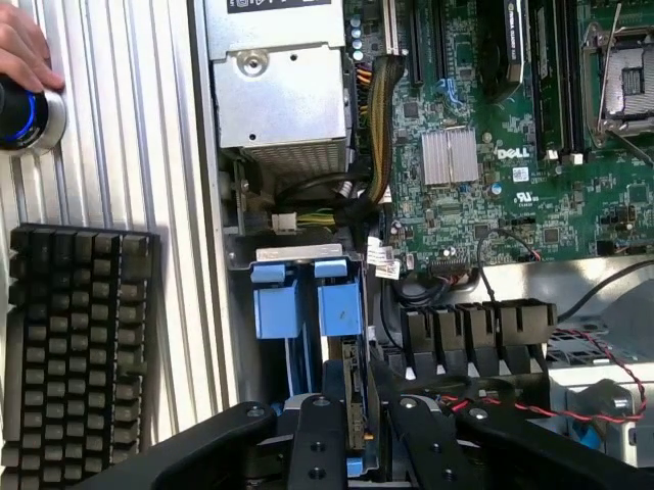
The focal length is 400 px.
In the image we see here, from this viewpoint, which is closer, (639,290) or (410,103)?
(639,290)

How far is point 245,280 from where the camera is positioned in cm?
21.1

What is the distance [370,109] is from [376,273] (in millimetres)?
110

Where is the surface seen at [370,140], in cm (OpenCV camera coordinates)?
(2.9, -7.2, 26.4)

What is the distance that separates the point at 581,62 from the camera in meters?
0.328

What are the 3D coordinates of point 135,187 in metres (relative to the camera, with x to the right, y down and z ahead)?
(-0.178, -0.058, 0.374)

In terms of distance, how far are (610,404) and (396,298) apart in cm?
16.6

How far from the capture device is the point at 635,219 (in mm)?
323

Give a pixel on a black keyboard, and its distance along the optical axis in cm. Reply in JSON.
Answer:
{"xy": [77, 347], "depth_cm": 34.5}

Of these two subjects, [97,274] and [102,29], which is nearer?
[97,274]

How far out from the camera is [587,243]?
338mm

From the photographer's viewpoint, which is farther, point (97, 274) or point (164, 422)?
point (164, 422)

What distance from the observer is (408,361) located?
275 millimetres

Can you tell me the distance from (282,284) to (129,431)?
243 mm

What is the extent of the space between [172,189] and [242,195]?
0.176m

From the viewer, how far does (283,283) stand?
213mm

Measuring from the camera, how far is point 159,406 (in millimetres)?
382

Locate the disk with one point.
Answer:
[353, 393]

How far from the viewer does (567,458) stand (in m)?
0.079
